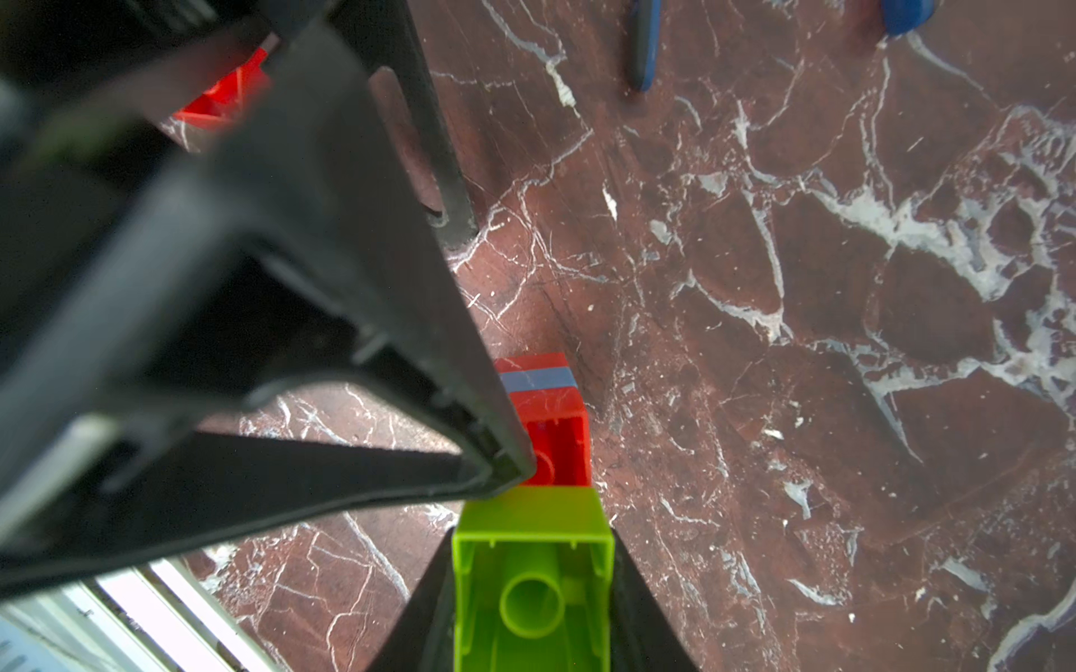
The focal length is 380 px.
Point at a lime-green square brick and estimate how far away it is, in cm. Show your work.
Location: (532, 540)
Edge pixels: (455, 579), (611, 579)
Size in the image = 611 - 455 = 156 px
Physical size ~ 3.2 cm
Distance from the camera = focal length * physical size / size in the image = 380 * 3.2 / 156 = 7.8 cm
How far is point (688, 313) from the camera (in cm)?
19.1
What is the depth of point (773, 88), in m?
0.173
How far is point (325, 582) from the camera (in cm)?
21.4
